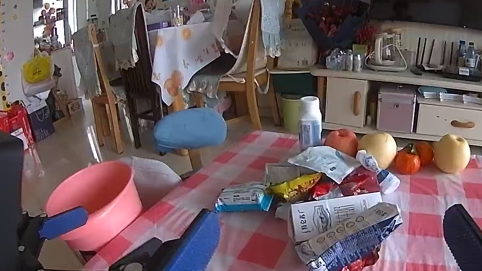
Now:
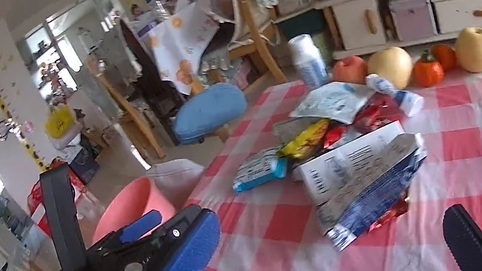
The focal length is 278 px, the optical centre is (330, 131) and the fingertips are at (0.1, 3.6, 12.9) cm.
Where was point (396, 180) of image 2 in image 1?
[376, 234]
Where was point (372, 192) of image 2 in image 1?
[354, 239]
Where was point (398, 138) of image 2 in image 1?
[379, 205]
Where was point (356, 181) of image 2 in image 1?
[338, 230]
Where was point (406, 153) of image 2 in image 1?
[387, 216]
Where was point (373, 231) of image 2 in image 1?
out of view
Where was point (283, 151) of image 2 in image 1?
[274, 189]
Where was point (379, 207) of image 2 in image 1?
[355, 253]
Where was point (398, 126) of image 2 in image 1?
[379, 196]
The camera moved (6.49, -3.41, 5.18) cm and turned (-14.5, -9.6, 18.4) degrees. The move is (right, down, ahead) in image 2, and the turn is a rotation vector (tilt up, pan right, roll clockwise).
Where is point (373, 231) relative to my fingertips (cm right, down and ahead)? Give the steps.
Match in image 1: out of view, so can't triangulate
Estimated depth ~ 29.0 cm
Right of the camera ~ 4.8 cm
Down from the camera ~ 11.1 cm
From the fingertips = (right, down, depth) - fingertips = (4.8, 11.1, 29.0) - (0.1, 3.6, 12.9) = (4.7, 7.5, 16.1) cm
Between the fingers? no
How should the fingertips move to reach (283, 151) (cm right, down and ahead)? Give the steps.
Match in image 1: (274, 189)
Lens distortion: small
Without the rotation = (274, 189) rotated by (14.5, 9.6, -18.4) degrees = (331, 125)
Shift in x = 331 - 283 = 48 px
Pixels from centre = 331 - 330 = 1 px
Depth = (focal length * move right - pixels from centre * move ahead) / shift = (278 * 6.49 - 1 * 5.18) / 48 = (1804.22 - 5.18) / 48 = 1799.04 / 48 = 37.5 cm
Right of the camera = (x - centre x) * depth / focal length = (283 - 330) * 37.5 / 278 = -6.3 cm
Down from the camera = (y - centre y) * depth / focal length = (151 - 131) * 37.5 / 278 = 2.7 cm
From the fingertips = (right, down, depth) - fingertips = (-6.3, 2.7, 37.5) - (0.1, 3.6, 12.9) = (-6.4, -0.9, 24.6) cm
Between the fingers? no
